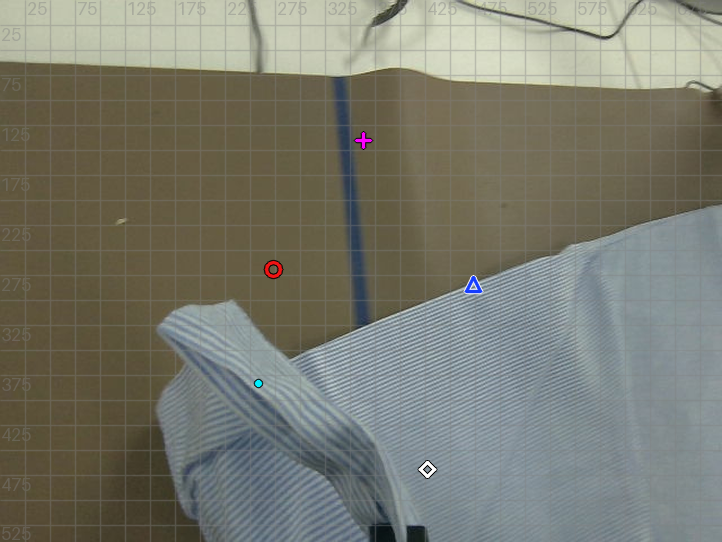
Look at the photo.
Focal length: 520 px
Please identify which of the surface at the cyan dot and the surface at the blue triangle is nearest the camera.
The surface at the cyan dot is nearer.

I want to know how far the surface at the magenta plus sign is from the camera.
Around 14.7 inches.

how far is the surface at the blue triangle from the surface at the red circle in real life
Estimated: 5.2 inches.

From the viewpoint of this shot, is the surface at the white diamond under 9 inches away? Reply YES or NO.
NO

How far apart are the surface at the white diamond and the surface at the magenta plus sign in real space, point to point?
Approximately 8.7 inches.

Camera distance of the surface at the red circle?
The camera is 12.8 inches from the surface at the red circle.

